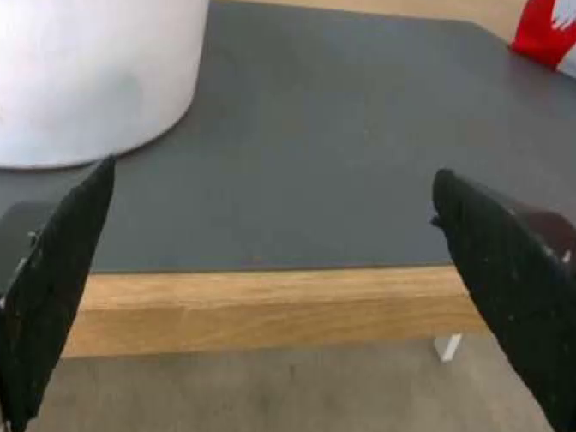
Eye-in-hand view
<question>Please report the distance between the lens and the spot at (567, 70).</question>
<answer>47.4 centimeters, roughly.</answer>
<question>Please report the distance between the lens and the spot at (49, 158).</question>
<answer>20.8 centimeters, roughly.</answer>
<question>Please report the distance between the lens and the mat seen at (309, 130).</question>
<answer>30.1 centimeters, roughly.</answer>
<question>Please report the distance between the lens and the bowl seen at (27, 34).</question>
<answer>17.0 centimeters, roughly.</answer>
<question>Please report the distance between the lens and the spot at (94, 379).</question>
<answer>102.0 centimeters, roughly.</answer>
